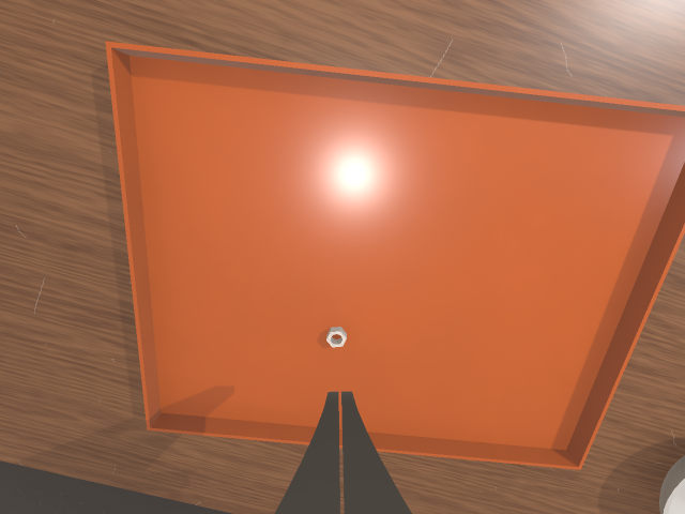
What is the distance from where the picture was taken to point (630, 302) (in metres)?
0.171

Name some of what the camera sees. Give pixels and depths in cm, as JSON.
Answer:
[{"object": "nut", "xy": [334, 341], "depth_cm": 18.1}, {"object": "tray", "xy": [393, 243], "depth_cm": 16.5}]

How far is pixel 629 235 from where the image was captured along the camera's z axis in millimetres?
162

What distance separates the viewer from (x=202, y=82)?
0.144 meters

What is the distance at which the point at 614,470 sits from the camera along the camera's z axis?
214 millimetres

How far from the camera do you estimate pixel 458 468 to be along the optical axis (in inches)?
8.48

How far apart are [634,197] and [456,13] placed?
0.119m

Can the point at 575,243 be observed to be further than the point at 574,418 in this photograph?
No

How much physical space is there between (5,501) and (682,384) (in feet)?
7.395

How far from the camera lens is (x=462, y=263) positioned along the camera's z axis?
16.8 cm

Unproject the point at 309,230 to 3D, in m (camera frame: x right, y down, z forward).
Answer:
(-0.016, -0.013, 0.164)

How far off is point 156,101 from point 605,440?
0.316m

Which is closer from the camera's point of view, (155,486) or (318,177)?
(318,177)

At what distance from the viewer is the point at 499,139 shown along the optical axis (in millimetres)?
149

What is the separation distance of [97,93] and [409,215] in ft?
0.507

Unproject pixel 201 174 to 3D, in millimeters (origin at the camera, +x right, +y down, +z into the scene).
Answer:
(-67, -40, 156)

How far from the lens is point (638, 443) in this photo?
0.207 m

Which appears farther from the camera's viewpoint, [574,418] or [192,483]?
[192,483]
